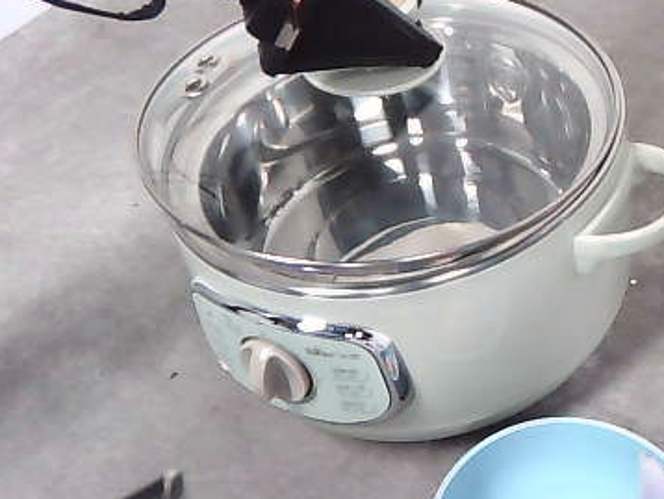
If you stood beside the camera facing the same way as the lens, which side is the steamer on, left or right?
A. right
B. left
A
Suppose the image is mirrored across its vertical midline. Is the steamer then left or right of centre?
A. right
B. left
B
